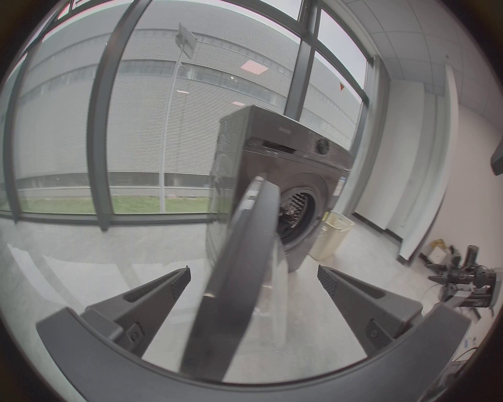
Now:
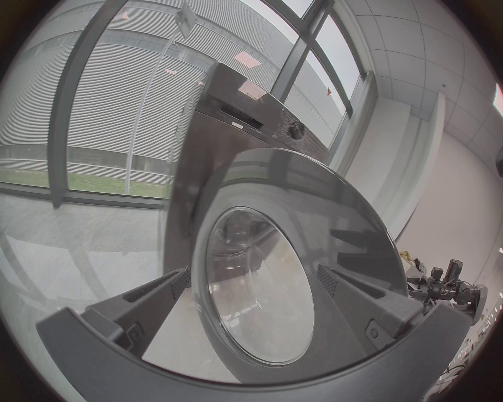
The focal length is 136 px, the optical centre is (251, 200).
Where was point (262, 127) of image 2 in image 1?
[295, 152]
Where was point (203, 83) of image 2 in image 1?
[244, 127]
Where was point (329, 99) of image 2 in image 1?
[345, 91]
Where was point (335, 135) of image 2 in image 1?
[357, 125]
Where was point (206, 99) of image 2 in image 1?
[250, 139]
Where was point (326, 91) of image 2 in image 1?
[339, 86]
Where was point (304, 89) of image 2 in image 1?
[319, 86]
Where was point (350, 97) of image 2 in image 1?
[363, 87]
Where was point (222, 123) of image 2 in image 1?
[266, 156]
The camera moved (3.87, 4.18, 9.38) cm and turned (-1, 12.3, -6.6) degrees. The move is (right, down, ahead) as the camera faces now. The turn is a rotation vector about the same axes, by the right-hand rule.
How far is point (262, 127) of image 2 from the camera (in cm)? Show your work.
In image 1: (295, 152)
Lens distortion: too large to triangulate
Depth: about 32.2 cm
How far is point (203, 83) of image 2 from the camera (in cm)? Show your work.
In image 1: (244, 127)
Lens distortion: too large to triangulate
Depth: about 21.7 cm
